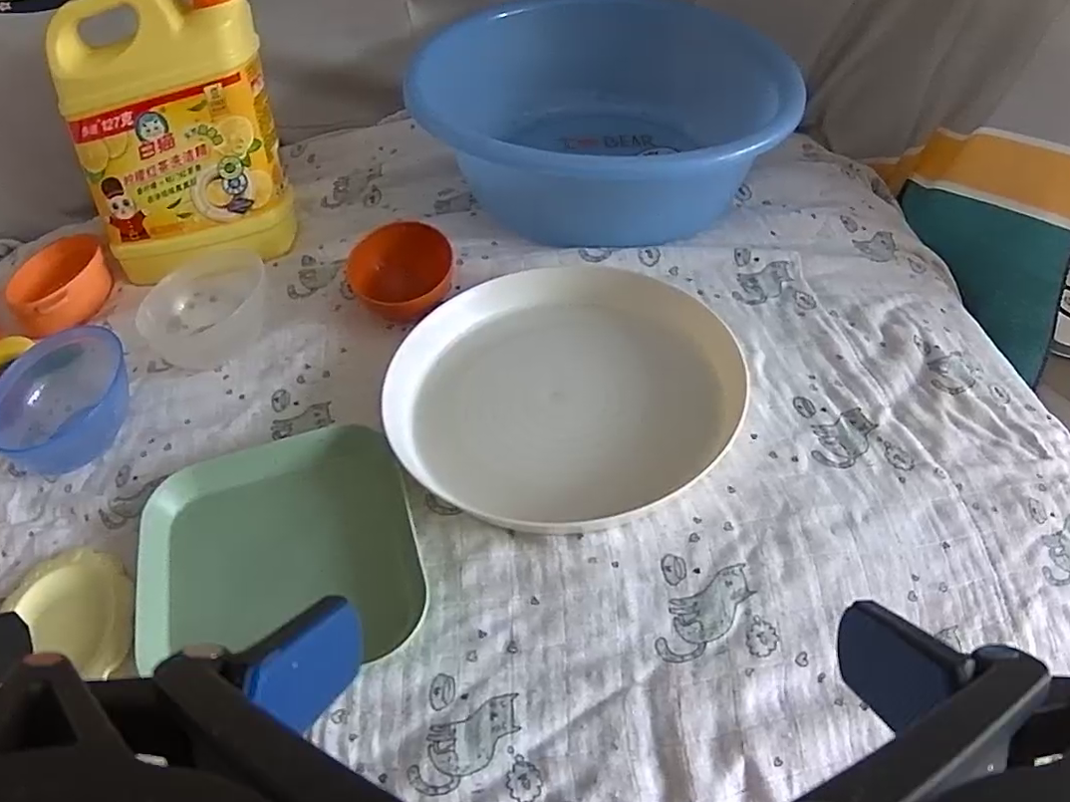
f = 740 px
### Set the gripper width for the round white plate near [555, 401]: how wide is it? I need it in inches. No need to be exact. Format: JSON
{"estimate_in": 7}

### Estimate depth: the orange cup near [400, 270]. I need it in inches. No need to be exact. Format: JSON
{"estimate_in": 18}

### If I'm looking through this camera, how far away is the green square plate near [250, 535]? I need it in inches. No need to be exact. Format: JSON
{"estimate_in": 13}

